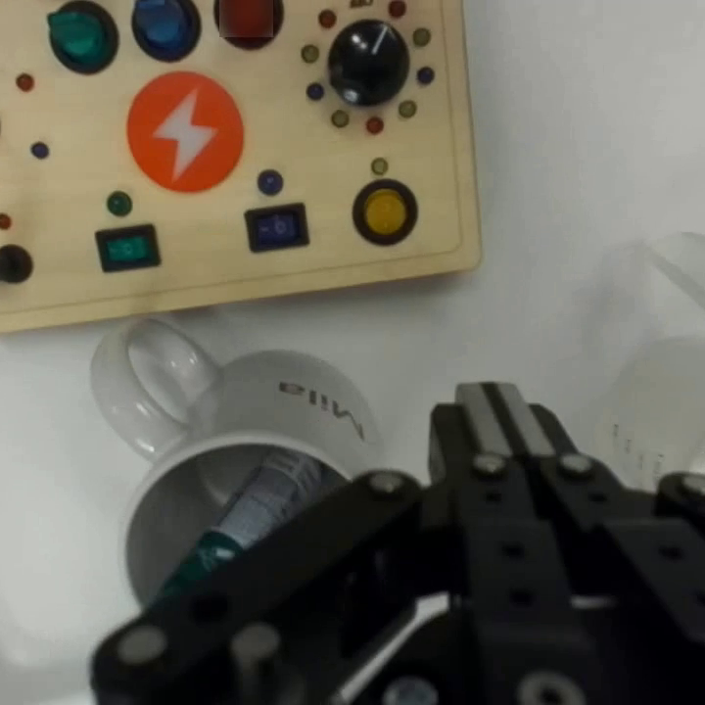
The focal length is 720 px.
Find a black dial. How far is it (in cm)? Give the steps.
Location: (367, 62)
Endpoints: (327, 63), (409, 63)
Span in pixels = 409 − 327 = 82 px
True span ≈ 2.7 cm
Depth = focal length × true span / span in pixels = 720 × 2.7 / 82 = 23.7 cm
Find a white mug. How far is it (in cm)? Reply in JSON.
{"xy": [304, 392], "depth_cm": 25.0}
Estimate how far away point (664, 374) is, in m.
0.260
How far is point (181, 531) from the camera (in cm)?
26.8
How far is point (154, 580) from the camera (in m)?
0.238
